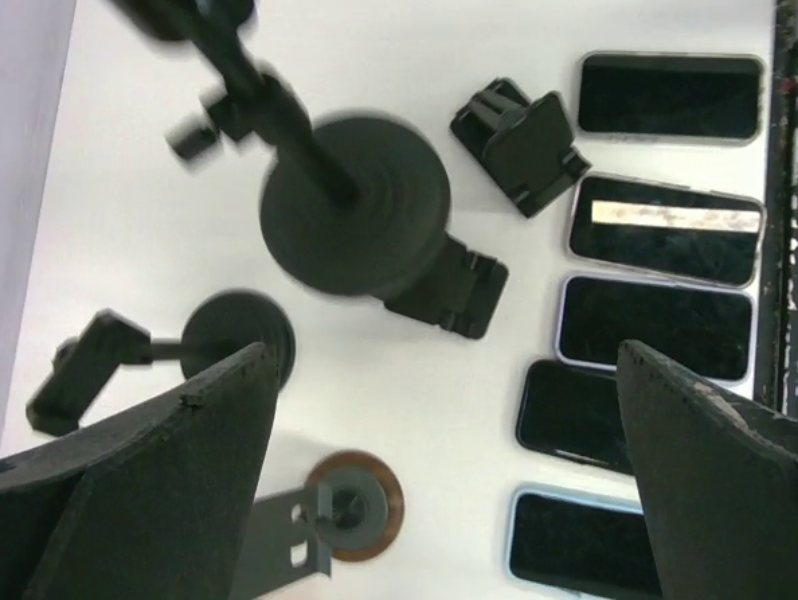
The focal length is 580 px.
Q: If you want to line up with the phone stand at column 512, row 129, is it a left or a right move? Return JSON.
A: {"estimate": "right"}
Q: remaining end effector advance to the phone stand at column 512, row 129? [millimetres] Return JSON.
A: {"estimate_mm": 262}
